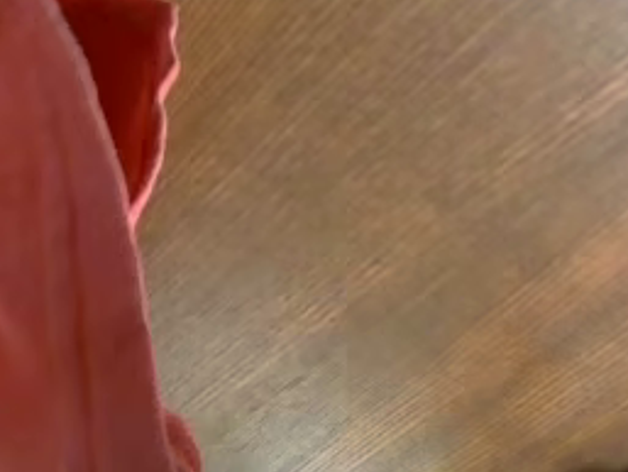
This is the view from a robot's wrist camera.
(1) I want to know how far pixel x=177, y=275 is from pixel x=477, y=50.
(1) 24 centimetres (2) 12 centimetres (3) 17 centimetres
Solution: (2) 12 centimetres
(2) I want to know how far pixel x=265, y=355 is from pixel x=548, y=226.
(1) 21 centimetres (2) 11 centimetres
Solution: (2) 11 centimetres
(3) I want to know how far pixel x=257, y=62 is from pixel x=441, y=319.
(1) 8 centimetres (2) 11 centimetres
Solution: (2) 11 centimetres
(4) Of pixel x=477, y=50 and pixel x=570, y=441, which lies nearer to the camera?
(1) pixel x=570, y=441 (2) pixel x=477, y=50
Solution: (2) pixel x=477, y=50
(5) Pixel x=177, y=275 closer than pixel x=257, y=62?
(1) No (2) Yes
Solution: (1) No
(6) Is pixel x=441, y=319 nearer than 40 centimetres to the camera or not?
(1) No (2) Yes
Solution: (2) Yes
